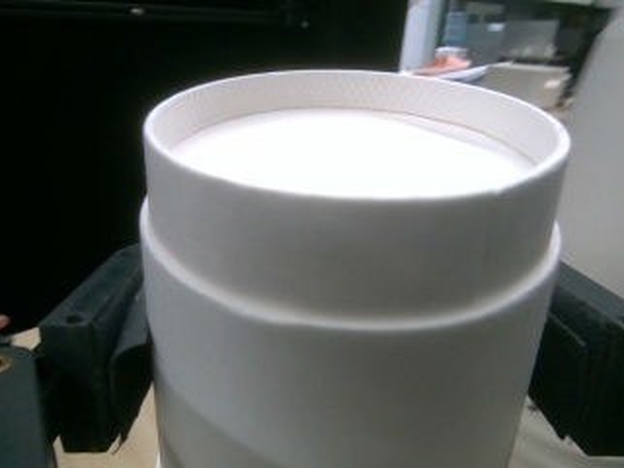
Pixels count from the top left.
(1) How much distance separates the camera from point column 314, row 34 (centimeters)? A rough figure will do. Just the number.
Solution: 142
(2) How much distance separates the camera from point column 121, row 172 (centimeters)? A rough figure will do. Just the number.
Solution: 118
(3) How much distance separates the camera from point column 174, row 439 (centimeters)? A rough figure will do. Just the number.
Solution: 7
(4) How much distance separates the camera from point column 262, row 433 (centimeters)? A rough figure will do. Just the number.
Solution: 6
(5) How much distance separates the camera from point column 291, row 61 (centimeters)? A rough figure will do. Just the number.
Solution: 145
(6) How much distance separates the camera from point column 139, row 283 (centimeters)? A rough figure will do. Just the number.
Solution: 8
